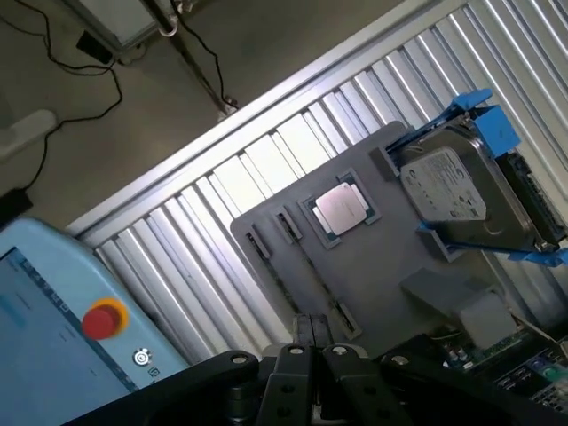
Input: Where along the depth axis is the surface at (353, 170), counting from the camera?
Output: About 34.6 cm.
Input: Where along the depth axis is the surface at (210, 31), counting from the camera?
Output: About 122.5 cm.
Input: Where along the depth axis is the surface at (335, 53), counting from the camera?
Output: About 36.2 cm.
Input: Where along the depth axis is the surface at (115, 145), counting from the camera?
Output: About 123.4 cm.
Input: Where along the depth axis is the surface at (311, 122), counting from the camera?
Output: About 36.7 cm.
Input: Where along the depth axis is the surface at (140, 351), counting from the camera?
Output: About 32.8 cm.
